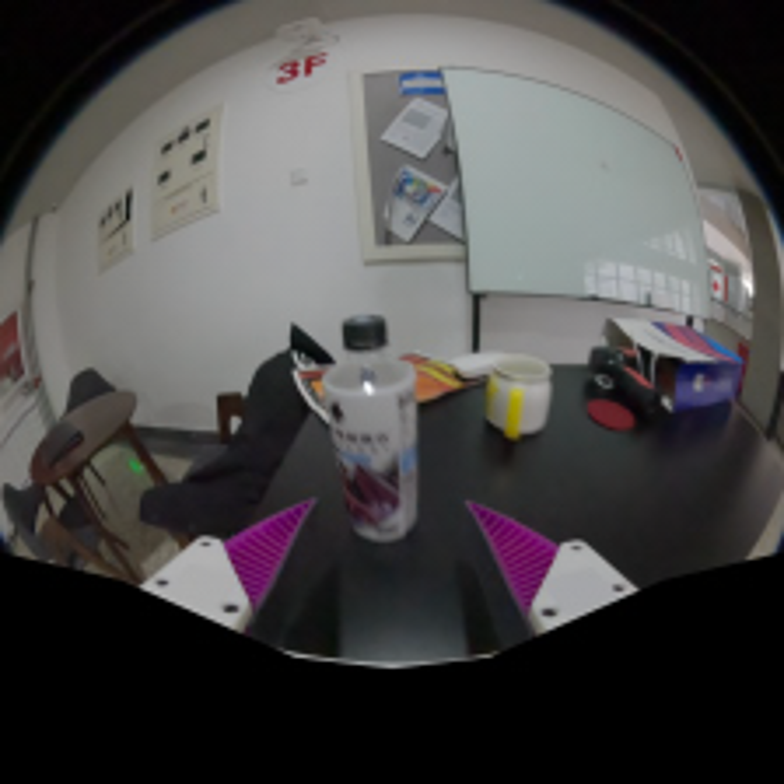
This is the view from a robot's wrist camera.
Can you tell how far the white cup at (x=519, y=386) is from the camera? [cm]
About 35.6 centimetres.

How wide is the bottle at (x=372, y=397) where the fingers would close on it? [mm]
Roughly 58 millimetres.

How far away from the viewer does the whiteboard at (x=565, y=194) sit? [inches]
About 26.8 inches.

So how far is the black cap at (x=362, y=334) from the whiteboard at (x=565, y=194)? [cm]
Straight line: 93.8 centimetres.

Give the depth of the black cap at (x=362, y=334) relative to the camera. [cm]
Roughly 18.6 centimetres.

